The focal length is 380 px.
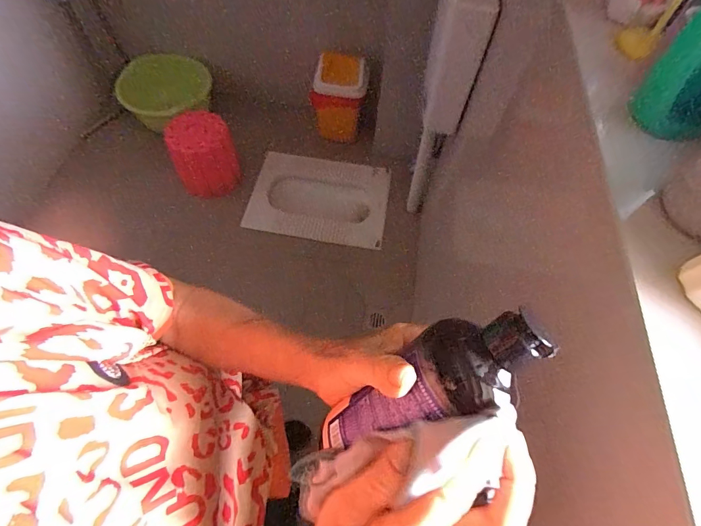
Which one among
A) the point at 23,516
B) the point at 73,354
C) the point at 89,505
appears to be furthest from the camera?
the point at 73,354

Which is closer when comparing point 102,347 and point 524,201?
point 102,347

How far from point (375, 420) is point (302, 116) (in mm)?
1539

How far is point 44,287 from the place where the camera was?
0.237m

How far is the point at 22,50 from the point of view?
1.546 metres

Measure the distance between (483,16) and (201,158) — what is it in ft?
3.944

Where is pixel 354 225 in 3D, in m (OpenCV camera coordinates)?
(0.018, -0.160, 1.629)

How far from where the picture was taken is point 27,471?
18.4cm

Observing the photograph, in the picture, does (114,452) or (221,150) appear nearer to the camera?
(114,452)

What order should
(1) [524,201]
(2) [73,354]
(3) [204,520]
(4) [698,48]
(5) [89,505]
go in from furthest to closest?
1. (1) [524,201]
2. (4) [698,48]
3. (3) [204,520]
4. (2) [73,354]
5. (5) [89,505]

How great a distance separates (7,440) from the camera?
0.601ft

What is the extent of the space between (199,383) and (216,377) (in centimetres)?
3.2

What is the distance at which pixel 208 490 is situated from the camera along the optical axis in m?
0.306

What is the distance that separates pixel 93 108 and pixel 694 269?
6.961 feet

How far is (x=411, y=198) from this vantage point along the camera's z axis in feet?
5.295

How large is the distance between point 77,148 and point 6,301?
191.4cm

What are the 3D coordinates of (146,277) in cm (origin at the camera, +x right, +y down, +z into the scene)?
(-17.2, 1.2, 31.8)

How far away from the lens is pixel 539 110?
104.0cm

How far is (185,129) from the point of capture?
1554mm

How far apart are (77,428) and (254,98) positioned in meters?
1.562

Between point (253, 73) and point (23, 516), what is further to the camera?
point (253, 73)

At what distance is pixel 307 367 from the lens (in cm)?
28.4

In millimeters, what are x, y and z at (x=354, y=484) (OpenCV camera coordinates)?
(2, 125, 213)
